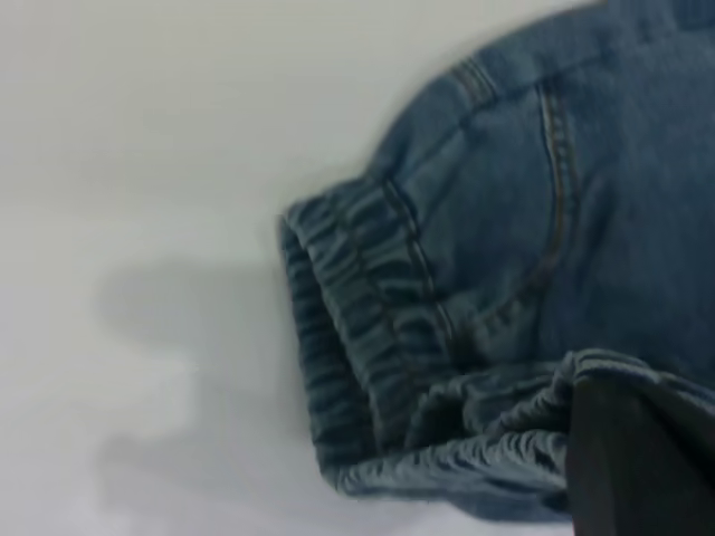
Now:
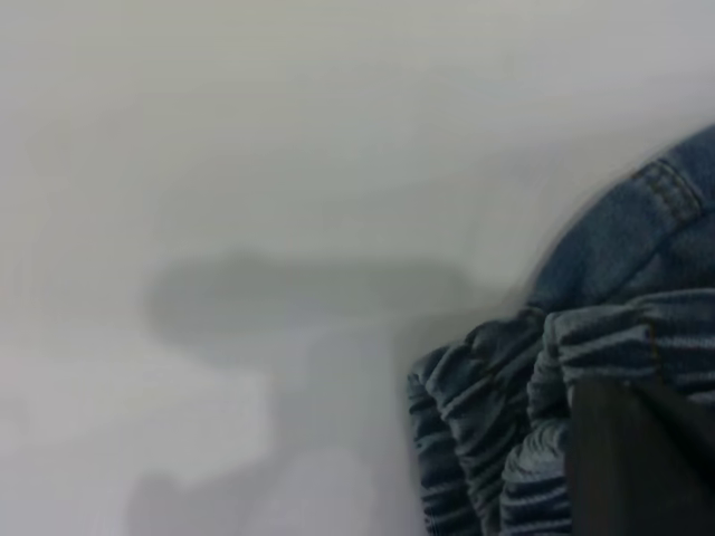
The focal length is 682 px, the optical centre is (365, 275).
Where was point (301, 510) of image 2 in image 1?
[201, 324]
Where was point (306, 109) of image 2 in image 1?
[195, 22]
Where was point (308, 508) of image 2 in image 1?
[207, 322]
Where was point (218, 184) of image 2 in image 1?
[126, 79]
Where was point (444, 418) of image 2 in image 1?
[304, 247]
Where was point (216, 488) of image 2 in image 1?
[135, 308]
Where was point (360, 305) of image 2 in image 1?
[242, 173]
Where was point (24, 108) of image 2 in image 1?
out of view
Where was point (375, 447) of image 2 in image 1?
[257, 278]
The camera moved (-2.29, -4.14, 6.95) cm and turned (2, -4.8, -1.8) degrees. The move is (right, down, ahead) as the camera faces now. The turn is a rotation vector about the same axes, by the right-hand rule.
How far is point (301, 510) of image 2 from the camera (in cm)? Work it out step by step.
Same point in image 1: (201, 324)
Lens distortion: small
Corrected for the turn = (201, 324) rotated by (-2, 4.8, 1.8) degrees = (258, 343)
Shift in y = 343 - 510 = -167 px
Pixels from centre = 343 - 275 = 68 px
Depth = (focal length * move down - pixels from centre * move ahead) / shift = (682 * (-4.14) - 68 * 6.95) / (-167) = (-2823.48 - 472.6) / (-167) = -3296.08 / (-167) = 19.7 cm
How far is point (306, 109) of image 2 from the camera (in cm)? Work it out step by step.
Same point in image 1: (195, 22)
Lens distortion: small
Corrected for the turn = (195, 22) rotated by (-2, 4.8, 1.8) degrees = (264, 49)
Shift in y = 49 - 109 = -60 px
Pixels from centre = 49 - 275 = -226 px
Depth = (focal length * move down - pixels from centre * move ahead) / shift = (682 * (-4.14) - (-226) * 6.95) / (-60) = (-2823.48 - (-1570.7)) / (-60) = -1252.78 / (-60) = 20.9 cm
